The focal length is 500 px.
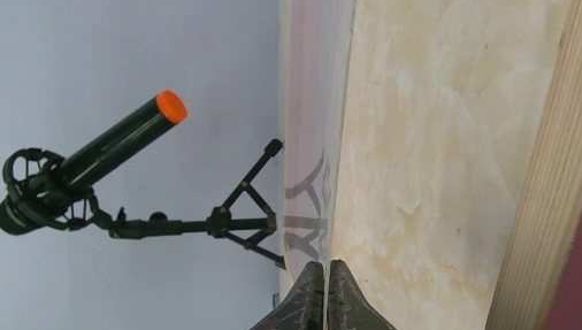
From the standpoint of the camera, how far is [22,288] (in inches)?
28.36

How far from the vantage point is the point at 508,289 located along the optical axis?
0.287ft

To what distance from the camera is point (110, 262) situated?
726mm

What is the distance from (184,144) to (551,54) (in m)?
0.625

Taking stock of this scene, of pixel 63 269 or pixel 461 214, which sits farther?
pixel 63 269

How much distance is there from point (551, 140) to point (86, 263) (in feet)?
2.426

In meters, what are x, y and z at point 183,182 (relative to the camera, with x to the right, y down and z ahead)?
(-0.147, 0.025, 0.710)

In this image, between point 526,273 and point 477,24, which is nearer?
point 526,273

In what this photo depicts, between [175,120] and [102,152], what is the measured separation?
0.268 feet

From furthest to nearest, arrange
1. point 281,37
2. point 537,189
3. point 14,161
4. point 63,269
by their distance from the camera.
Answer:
point 63,269 → point 281,37 → point 14,161 → point 537,189

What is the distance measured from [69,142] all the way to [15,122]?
0.066 meters

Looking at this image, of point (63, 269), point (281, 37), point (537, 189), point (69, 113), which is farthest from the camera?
point (63, 269)

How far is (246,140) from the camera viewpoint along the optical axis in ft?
2.317

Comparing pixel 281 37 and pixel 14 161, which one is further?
pixel 281 37

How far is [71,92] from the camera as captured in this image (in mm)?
667

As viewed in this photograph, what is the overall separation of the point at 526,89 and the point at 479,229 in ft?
0.142

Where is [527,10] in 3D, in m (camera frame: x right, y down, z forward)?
(0.056, -0.037, 0.116)

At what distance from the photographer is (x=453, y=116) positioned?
6.13 inches

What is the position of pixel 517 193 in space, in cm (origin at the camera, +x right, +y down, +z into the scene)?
(5.7, 0.7, 12.0)

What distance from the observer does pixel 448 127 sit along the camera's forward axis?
16.0cm

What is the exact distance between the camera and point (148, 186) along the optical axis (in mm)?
707

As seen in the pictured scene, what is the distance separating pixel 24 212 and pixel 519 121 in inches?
20.03

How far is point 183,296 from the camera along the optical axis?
0.752 meters
